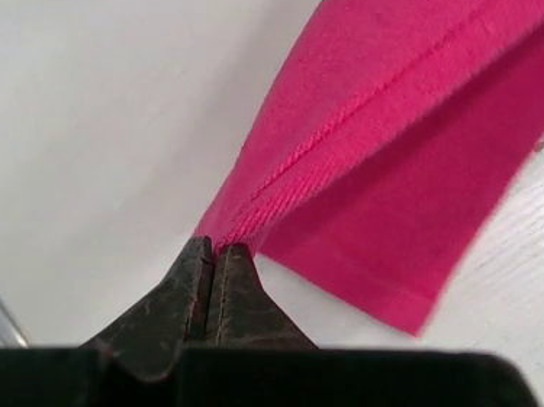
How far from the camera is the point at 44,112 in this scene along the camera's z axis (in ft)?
0.914

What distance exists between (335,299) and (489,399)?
235 mm

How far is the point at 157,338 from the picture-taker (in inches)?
3.29

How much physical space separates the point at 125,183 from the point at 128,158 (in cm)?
1.2

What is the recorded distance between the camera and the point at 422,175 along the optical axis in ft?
0.827

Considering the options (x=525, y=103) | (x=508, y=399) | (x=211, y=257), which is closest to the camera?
(x=508, y=399)

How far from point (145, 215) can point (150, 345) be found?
20.1 centimetres

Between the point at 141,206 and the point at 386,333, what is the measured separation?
13.0cm

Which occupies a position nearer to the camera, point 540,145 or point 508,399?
point 508,399

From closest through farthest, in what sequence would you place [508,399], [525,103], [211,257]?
[508,399] → [211,257] → [525,103]

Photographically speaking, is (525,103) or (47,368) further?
(525,103)

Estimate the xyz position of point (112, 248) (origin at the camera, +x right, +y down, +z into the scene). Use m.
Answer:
(-0.079, 0.022, 0.279)

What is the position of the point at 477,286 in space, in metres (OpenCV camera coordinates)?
(0.091, 0.037, 0.258)

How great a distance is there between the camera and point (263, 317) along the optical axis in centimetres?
9.3

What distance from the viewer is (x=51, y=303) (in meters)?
0.286

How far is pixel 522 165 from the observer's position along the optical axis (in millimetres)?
251

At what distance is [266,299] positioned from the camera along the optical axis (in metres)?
0.103

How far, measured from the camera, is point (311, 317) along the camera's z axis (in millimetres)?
268

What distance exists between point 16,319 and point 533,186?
0.847 feet

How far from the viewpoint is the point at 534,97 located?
24.6 centimetres

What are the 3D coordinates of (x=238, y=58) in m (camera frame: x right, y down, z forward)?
(-0.016, -0.067, 0.264)

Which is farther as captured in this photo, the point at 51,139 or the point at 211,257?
the point at 51,139

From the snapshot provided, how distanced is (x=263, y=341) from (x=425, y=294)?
0.190m
